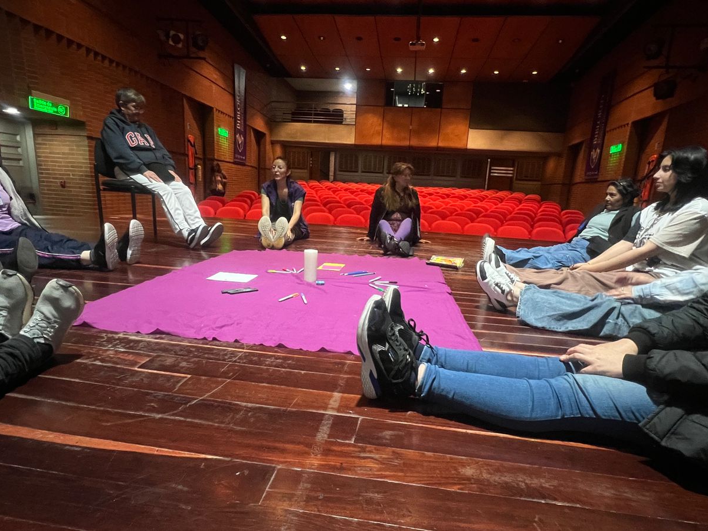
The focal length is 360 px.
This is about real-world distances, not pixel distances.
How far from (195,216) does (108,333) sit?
6.92 feet

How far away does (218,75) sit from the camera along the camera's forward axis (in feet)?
30.4

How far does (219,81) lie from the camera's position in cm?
934

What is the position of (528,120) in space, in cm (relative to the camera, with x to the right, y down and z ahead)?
(595, -494, 1211)

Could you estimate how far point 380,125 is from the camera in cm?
1288

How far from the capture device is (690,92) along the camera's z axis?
5935 millimetres

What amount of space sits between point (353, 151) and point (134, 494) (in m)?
14.8

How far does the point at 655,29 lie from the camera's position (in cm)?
639

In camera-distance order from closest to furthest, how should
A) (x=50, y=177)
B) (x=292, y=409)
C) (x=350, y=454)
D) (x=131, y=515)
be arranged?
(x=131, y=515) < (x=350, y=454) < (x=292, y=409) < (x=50, y=177)

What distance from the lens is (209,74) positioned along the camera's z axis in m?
8.86

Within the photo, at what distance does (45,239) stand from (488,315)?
3.05 meters

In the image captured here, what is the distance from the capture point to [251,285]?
8.12ft

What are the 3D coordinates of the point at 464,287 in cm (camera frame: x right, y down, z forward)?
(86, 17, 280)

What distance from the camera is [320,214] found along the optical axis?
5852 millimetres

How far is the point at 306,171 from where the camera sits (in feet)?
48.4

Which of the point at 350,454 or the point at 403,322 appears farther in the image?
the point at 403,322

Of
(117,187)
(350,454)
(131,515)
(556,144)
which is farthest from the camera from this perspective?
(556,144)

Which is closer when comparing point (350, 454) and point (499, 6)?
point (350, 454)

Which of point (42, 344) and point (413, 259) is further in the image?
point (413, 259)

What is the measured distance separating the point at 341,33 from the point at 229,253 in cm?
812

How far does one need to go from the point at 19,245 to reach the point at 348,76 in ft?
41.3

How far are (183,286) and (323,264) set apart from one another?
3.77ft

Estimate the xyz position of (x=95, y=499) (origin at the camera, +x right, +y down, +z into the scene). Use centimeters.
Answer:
(-59, 54, 86)
